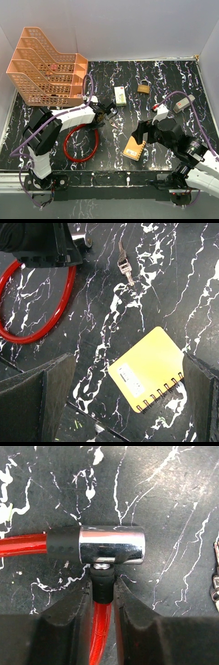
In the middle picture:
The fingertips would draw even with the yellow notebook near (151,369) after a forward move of 6 centimetres.
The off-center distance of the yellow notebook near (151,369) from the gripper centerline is 3 centimetres to the right.
